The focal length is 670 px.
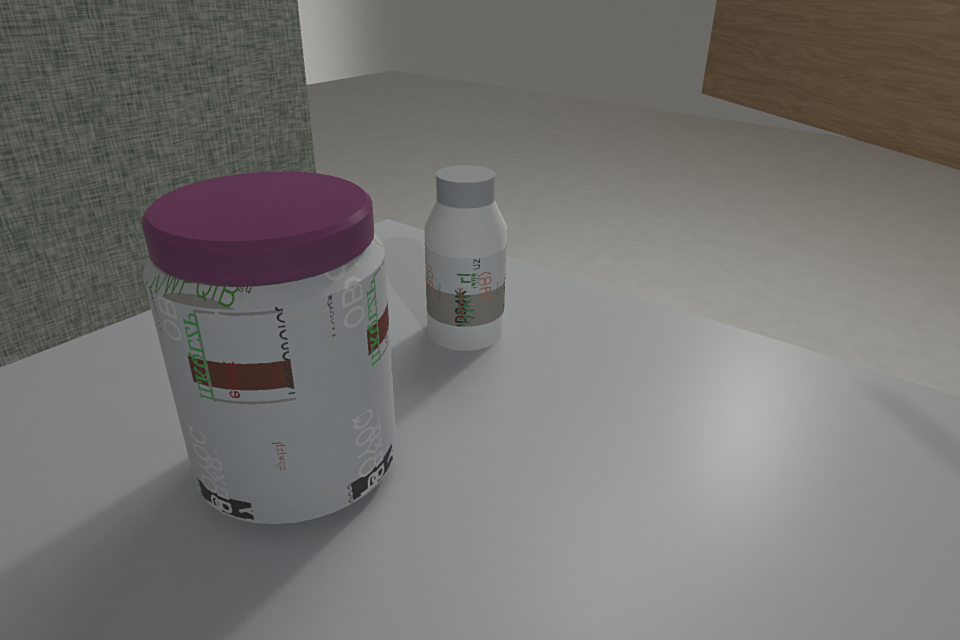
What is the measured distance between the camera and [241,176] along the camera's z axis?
0.830 ft

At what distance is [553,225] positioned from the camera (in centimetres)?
266.8

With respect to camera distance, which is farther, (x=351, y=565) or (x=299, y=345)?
(x=351, y=565)

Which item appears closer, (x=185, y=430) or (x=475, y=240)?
(x=185, y=430)

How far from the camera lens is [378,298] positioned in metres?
0.235

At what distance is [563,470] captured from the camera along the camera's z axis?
0.923ft

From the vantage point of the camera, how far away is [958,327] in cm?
197.8

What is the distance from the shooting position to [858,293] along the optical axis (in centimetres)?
216.8

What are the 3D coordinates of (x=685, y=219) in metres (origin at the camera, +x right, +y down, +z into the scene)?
(0.838, -0.410, 2.747)

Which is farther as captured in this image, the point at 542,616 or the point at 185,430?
the point at 185,430

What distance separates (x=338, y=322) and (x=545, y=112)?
4.548 meters

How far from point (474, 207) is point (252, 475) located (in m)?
0.166

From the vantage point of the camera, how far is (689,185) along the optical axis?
3.148 m

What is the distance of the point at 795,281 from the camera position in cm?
224.1

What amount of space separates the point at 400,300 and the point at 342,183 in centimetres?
17.2

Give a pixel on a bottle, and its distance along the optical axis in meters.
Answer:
(465,260), 0.338 meters

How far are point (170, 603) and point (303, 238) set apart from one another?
129 mm

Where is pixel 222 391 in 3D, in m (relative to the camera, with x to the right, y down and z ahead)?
(-0.083, 0.023, 0.218)
